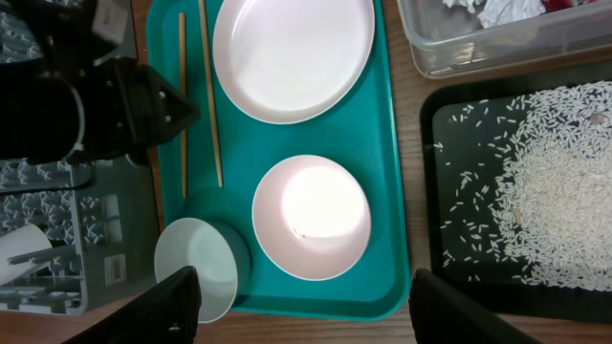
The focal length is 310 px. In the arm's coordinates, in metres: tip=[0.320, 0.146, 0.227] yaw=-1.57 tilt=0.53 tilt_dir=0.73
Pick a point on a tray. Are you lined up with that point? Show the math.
Tray: at (349, 135)
Spot straight below the gripper: (387, 197)
Gap right in the picture ~ -0.040 m
Gap up in the picture ~ 0.063 m
Picture right, in the arm's axes = (cos(yaw), sin(yaw)) = (cos(-1.57), sin(-1.57)) = (0.001, -1.000)
Picture up, in the arm's axes = (-sin(yaw), cos(yaw)) = (1.000, 0.001)
Move = gap right * picture right + gap up * picture up = -0.040 * (0.001, -1.000) + 0.063 * (1.000, 0.001) = (0.063, 0.040) m
Goal = tip + move = (0.320, 0.146) + (0.063, 0.040) = (0.383, 0.186) m
Distance to move = sqrt(0.063**2 + 0.040**2) = 0.075 m
Lined up (within 0.02 m)? 0.075 >= 0.02, so no
